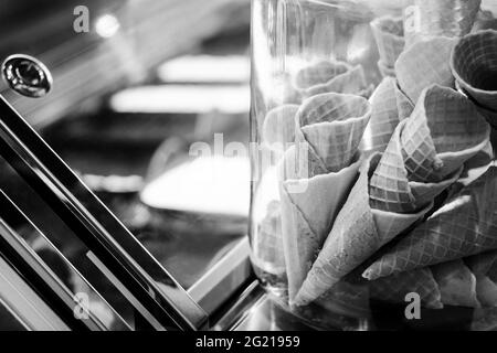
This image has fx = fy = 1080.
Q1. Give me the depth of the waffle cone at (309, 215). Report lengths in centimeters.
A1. 94.1 centimeters.

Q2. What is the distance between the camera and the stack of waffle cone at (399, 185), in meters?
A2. 0.902 meters.

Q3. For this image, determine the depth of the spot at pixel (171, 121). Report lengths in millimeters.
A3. 1327 millimeters.

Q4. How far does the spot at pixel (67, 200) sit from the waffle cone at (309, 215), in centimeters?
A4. 21.7 centimeters.

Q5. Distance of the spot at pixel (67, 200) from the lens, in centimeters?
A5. 97.0 centimeters.

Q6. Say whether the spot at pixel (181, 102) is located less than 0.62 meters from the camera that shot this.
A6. No.

